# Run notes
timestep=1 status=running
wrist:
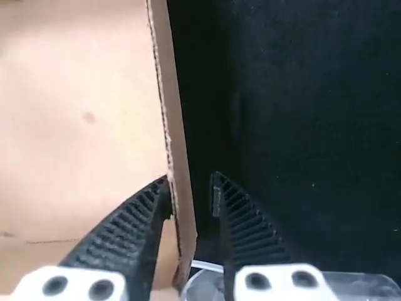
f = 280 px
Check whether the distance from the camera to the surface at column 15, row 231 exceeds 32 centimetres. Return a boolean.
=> False
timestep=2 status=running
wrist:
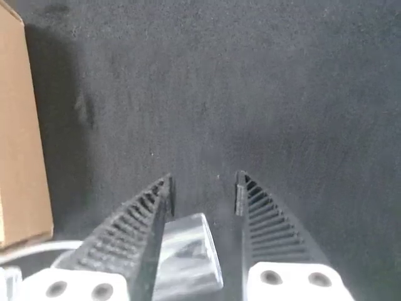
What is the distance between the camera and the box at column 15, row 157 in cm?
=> 16.4 centimetres.
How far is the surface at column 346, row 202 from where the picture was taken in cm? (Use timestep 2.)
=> 18.4 centimetres.
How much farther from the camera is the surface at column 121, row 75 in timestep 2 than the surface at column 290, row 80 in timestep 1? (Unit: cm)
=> 5.0 centimetres.
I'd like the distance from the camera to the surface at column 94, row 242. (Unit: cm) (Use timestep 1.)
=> 9.1 centimetres.
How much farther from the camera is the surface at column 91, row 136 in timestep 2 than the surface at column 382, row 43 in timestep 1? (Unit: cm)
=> 5.5 centimetres.
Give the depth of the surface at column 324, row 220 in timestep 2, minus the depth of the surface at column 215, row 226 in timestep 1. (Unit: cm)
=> 2.6 centimetres.
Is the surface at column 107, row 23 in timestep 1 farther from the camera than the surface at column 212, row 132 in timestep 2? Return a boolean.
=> False
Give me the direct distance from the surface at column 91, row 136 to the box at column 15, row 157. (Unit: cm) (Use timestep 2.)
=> 4.5 centimetres.
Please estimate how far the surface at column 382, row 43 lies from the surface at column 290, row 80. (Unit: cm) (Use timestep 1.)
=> 4.6 centimetres.
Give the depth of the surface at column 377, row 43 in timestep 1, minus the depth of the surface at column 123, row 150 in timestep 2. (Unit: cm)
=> -5.3 centimetres.
